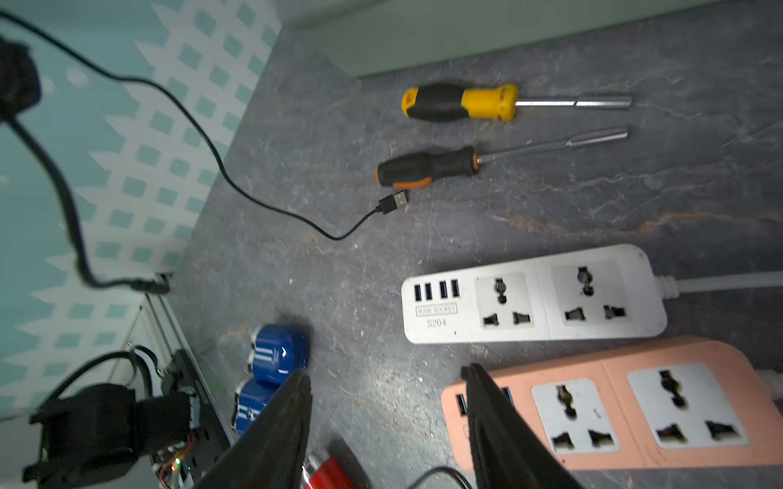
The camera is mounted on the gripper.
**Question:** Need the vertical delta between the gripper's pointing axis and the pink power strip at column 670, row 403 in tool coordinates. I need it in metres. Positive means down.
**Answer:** 0.045

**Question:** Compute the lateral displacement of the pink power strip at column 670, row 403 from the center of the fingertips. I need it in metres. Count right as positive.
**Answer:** 0.144

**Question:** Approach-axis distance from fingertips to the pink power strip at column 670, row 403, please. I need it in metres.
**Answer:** 0.028

